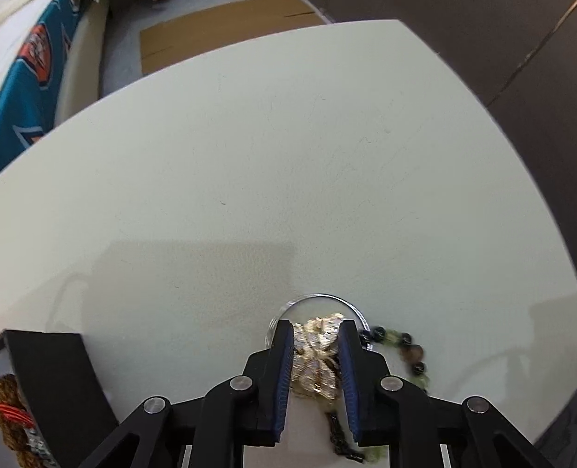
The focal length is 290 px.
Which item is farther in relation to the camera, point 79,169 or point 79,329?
point 79,169

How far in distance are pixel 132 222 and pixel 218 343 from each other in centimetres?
8.0

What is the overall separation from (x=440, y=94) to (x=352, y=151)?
10.1cm

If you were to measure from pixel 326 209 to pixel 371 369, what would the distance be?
0.284ft

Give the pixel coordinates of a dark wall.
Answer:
(544, 25)

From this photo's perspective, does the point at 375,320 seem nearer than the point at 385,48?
Yes

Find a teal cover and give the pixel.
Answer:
(28,85)

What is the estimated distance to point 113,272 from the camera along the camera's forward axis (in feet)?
0.43

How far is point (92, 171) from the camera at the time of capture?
0.491 ft

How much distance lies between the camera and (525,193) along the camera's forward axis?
155mm

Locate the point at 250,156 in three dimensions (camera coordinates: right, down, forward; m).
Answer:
(-0.022, -0.043, 0.154)

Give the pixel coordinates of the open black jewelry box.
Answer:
(39, 378)

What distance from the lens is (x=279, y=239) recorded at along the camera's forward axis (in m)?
0.14

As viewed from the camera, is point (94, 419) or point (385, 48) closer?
point (94, 419)

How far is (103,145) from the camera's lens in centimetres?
15.6

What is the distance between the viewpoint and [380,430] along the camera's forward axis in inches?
2.30

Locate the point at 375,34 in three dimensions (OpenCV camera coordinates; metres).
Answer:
(0.071, -0.177, 0.197)

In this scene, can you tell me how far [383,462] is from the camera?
105mm

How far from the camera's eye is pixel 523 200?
6.03 inches

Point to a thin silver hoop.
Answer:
(319,298)

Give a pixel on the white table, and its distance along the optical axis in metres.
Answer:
(242, 174), 0.151 metres

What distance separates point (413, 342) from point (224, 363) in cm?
9.4

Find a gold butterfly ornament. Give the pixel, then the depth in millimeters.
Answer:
(318, 361), 120 millimeters
